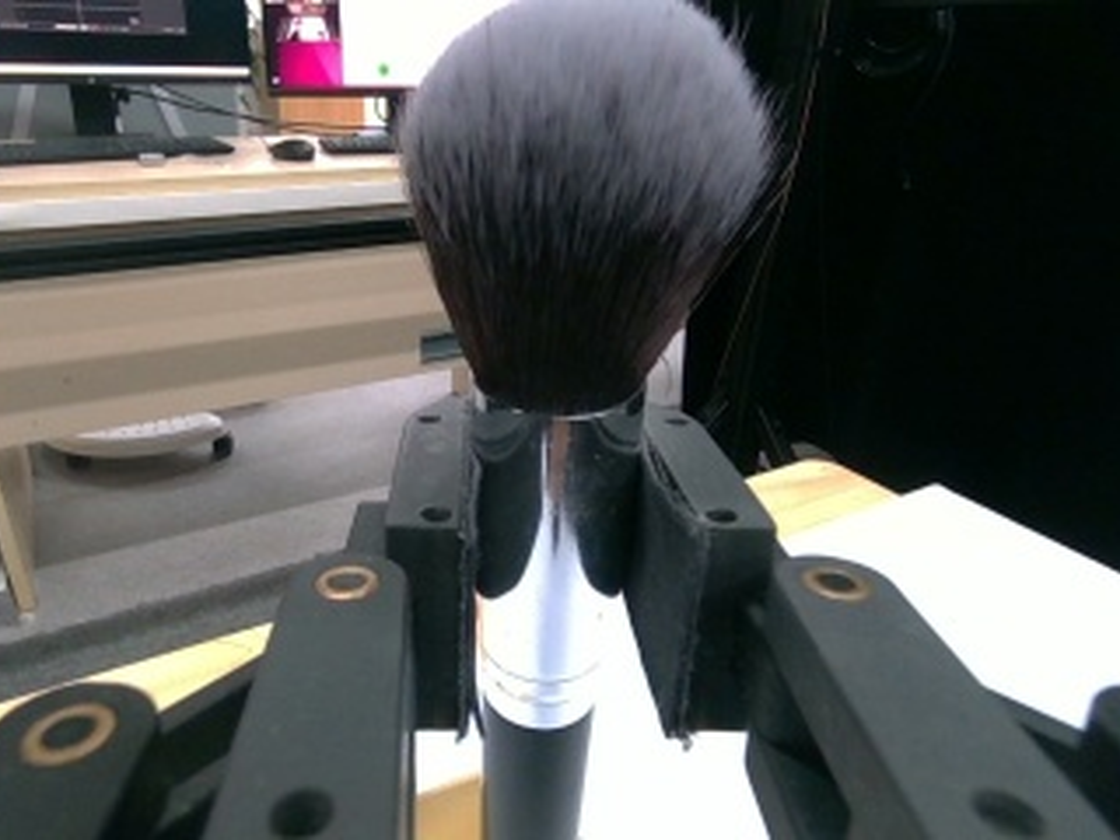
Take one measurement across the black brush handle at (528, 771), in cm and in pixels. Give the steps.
Actual size ≈ 1.6 cm
Edges: (484, 771), (582, 771)
Apparent size = 582 − 484 = 98 px
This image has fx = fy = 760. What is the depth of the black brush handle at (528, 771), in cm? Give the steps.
Depth = focal length × actual size ÷ apparent size = 760 × 1.6 ÷ 98 = 12.4 cm
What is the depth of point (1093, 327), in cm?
114.5
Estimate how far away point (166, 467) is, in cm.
183.3
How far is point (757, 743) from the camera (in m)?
0.074
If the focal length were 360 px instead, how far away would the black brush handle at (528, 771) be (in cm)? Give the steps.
Depth = focal length × actual size ÷ apparent size = 360 × 1.6 ÷ 98 = 5.9 cm
